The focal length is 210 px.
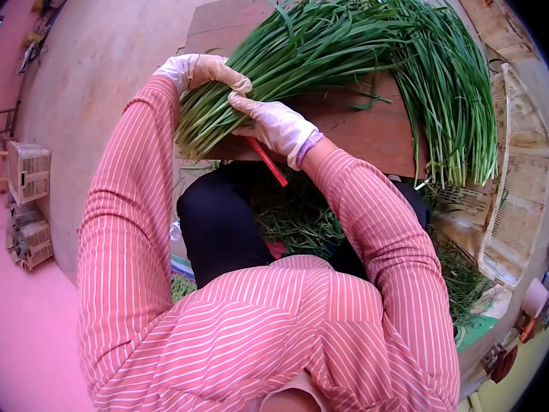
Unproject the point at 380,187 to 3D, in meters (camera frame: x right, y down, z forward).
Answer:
(0.130, -0.023, 0.234)

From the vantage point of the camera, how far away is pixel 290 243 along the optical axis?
0.67 m

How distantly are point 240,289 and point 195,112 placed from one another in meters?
0.27

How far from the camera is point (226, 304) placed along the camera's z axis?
187 mm

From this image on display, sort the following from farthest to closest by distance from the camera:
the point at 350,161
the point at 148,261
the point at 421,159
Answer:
the point at 421,159 > the point at 350,161 > the point at 148,261

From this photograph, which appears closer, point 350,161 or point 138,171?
point 138,171

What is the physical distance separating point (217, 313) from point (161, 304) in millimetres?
64

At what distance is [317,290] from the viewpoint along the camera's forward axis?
21.3 centimetres

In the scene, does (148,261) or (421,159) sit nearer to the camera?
(148,261)

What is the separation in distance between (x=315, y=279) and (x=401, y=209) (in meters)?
0.13

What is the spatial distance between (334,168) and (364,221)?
7.4cm

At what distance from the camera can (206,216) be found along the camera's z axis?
0.32 meters

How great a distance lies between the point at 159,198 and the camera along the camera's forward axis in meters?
0.23

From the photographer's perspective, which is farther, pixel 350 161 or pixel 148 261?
pixel 350 161

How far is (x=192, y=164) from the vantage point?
78.1 centimetres

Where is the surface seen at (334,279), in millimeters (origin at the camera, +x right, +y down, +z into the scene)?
(71, 84, 228)

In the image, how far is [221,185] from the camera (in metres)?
0.33

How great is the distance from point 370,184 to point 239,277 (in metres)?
0.19

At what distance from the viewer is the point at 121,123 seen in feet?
0.61

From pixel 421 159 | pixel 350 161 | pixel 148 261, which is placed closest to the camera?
pixel 148 261

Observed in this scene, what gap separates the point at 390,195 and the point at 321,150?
10.3cm

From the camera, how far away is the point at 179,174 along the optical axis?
0.79 meters

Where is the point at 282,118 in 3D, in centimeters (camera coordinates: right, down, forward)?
(1.2, -11.4, 26.0)
